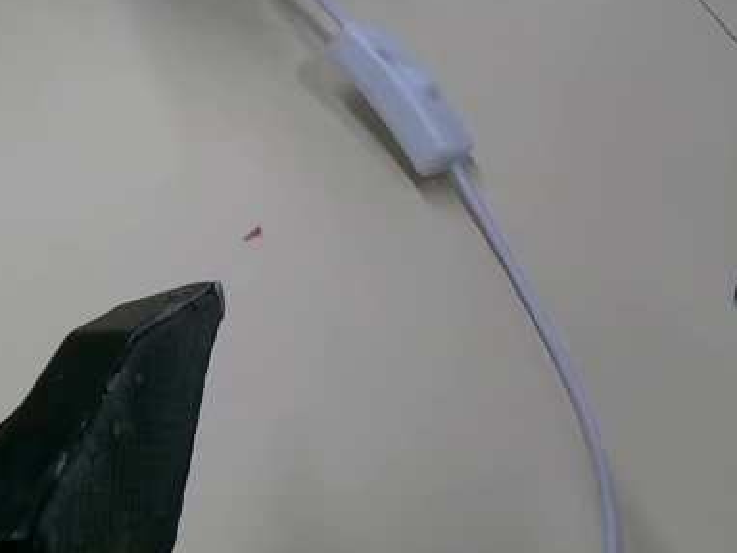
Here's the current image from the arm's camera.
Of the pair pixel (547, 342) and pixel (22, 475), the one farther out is pixel (547, 342).
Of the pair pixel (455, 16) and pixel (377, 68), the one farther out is pixel (455, 16).
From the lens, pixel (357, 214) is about 0.250 m away.
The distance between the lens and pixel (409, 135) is 0.247 m.
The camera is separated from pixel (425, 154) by 0.246 m.
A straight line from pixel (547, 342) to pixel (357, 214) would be 0.074 m long.
